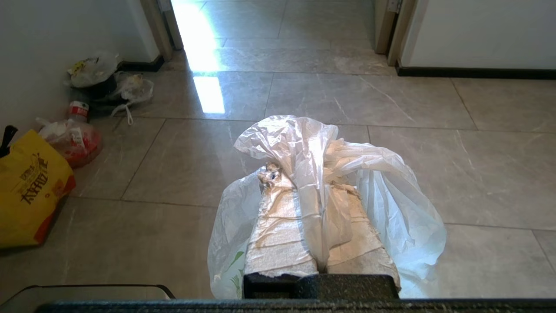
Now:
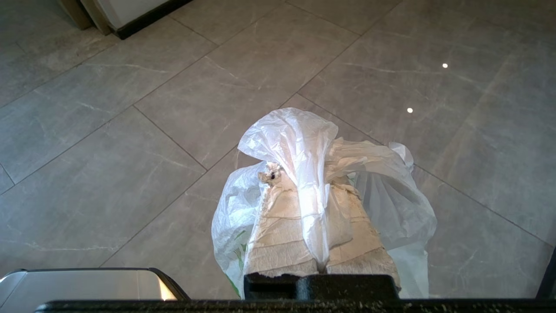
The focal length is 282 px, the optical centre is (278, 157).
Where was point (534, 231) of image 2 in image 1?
out of view
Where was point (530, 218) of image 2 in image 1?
out of view
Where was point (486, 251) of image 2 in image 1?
out of view
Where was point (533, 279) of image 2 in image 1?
out of view
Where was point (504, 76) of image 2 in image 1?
out of view
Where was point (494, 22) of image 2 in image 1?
out of view
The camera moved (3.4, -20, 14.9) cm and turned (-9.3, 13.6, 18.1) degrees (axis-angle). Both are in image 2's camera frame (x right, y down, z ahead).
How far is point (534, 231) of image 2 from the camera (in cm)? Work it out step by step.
Match in image 1: out of view, so can't triangulate
Estimated depth ≈ 72.6 cm
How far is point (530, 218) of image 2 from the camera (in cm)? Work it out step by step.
Match in image 1: out of view, so can't triangulate
Estimated depth ≈ 74.3 cm
